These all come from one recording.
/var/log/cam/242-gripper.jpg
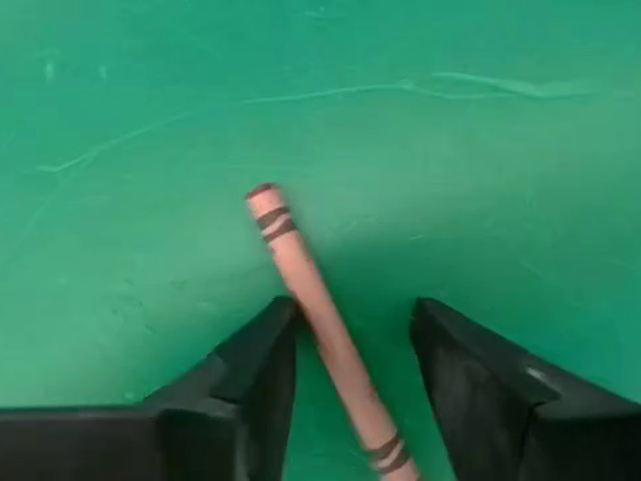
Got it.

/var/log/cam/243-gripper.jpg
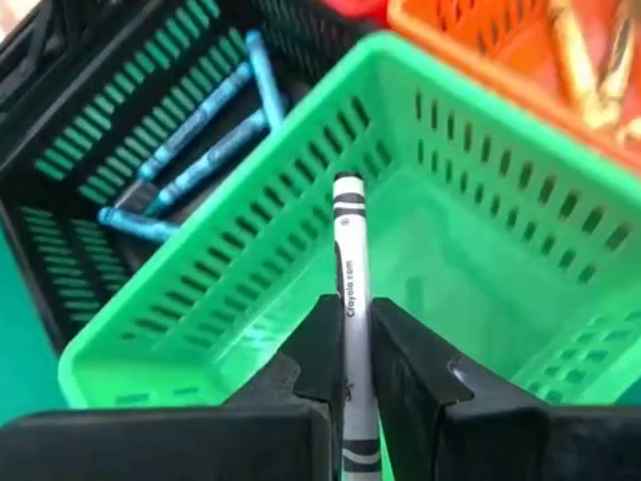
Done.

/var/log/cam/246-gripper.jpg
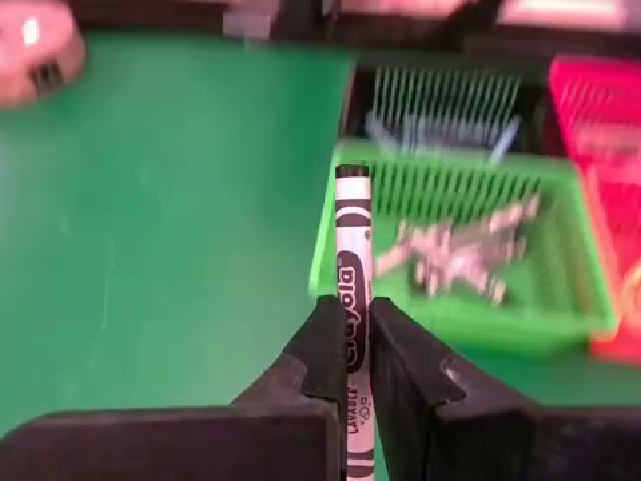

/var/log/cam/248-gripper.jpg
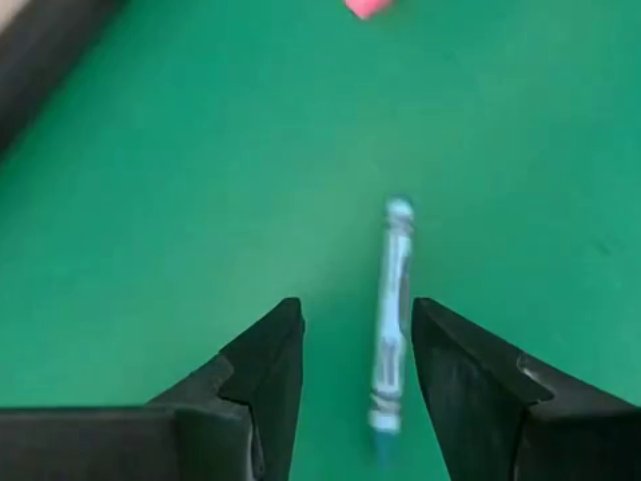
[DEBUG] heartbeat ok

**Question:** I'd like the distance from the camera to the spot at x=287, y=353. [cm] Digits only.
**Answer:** 8.0

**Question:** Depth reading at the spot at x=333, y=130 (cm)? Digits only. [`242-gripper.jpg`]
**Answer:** 11.2

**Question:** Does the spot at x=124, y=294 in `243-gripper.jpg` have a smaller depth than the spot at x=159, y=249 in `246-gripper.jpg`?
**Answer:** yes

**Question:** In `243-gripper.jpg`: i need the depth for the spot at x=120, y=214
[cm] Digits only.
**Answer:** 21.0

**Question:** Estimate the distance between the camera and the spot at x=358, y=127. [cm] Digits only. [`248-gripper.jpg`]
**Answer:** 17.2

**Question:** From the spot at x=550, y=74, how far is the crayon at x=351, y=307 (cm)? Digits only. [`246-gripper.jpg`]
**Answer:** 31.4

